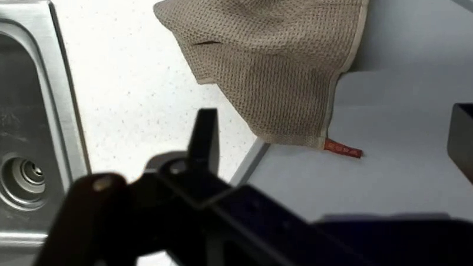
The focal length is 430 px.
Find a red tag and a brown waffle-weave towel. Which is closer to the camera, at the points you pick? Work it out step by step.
Red tag: at (332, 146), depth ≈ 51.6 cm
Brown waffle-weave towel: at (264, 15), depth ≈ 44.9 cm
Compare the depths: 44.9 < 51.6
Closer to the camera: brown waffle-weave towel
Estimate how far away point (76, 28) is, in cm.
53.0
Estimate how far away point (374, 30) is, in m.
0.477
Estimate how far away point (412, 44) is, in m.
0.475
